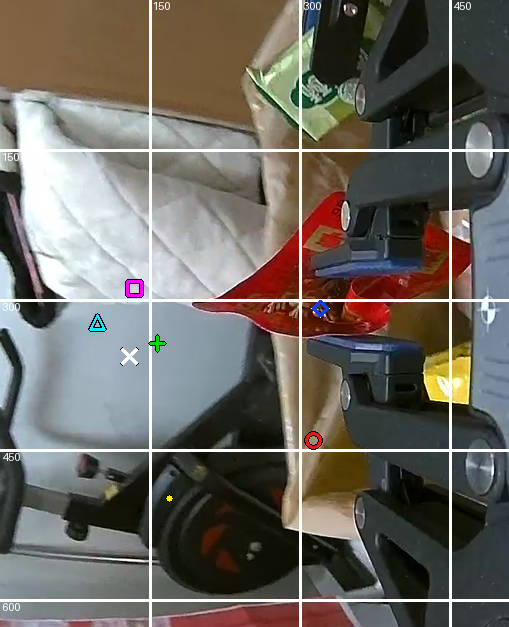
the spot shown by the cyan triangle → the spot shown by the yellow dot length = 43.4 centimeters.
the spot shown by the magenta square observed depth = 81.2 centimeters.
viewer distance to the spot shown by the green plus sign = 126.9 centimeters.
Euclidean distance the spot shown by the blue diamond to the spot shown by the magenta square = 69.2 centimeters.
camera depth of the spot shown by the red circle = 29.0 centimeters.
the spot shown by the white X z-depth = 126.0 centimeters.
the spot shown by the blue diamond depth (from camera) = 15.2 centimeters.
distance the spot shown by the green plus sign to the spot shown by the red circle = 101.4 centimeters.
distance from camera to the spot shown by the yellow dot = 108.6 centimeters.
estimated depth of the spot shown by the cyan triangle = 120.1 centimeters.
